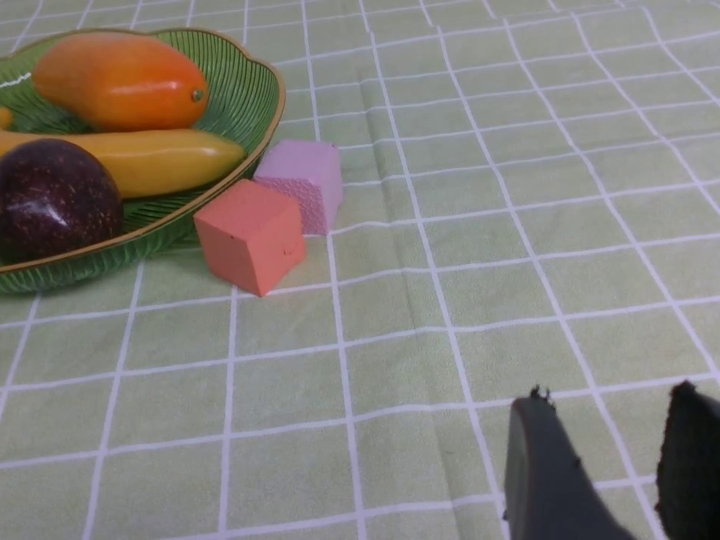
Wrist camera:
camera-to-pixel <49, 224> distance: 30.0 cm
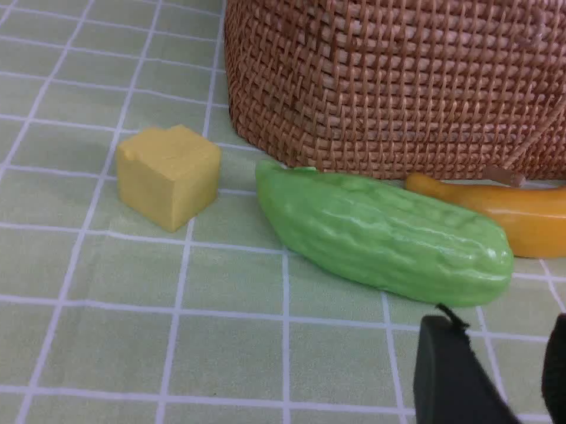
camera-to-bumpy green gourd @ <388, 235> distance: 23.1 cm
